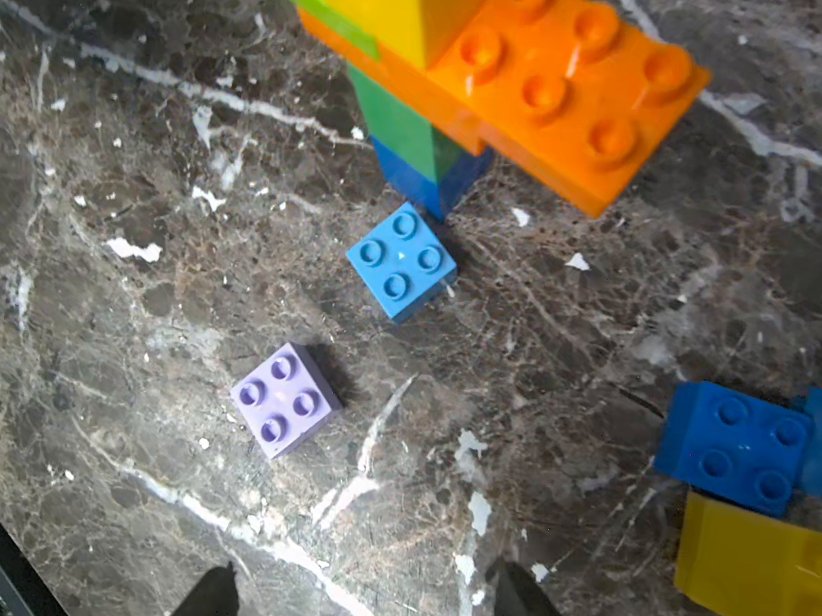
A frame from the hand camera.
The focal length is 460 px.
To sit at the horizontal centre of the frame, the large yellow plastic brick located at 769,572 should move left.
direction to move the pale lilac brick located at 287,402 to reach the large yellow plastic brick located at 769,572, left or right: right
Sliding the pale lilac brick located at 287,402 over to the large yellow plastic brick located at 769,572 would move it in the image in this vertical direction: down.
